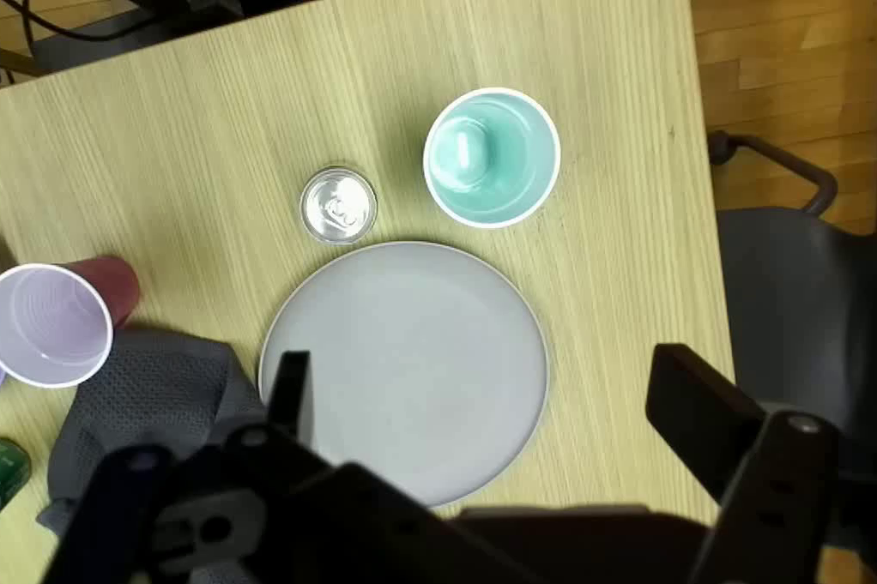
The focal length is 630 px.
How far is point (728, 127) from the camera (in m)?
1.260
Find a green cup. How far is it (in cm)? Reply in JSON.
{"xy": [492, 159], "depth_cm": 53.8}
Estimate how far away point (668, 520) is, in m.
0.097
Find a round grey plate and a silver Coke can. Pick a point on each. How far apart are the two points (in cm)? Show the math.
Round grey plate: pixel (419, 369), depth: about 58.5 cm
Silver Coke can: pixel (337, 207), depth: about 44.3 cm
Gap across the image: about 14.6 cm
Depth gap = 58.5 - 44.3 = 14.2 cm
Total distance = sqrt(gap across the image^2 + depth gap^2) = sqrt(14.6^2 + 14.2^2) = 20.4 cm
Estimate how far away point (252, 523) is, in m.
0.116
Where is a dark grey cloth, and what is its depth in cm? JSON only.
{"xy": [152, 394], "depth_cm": 55.0}
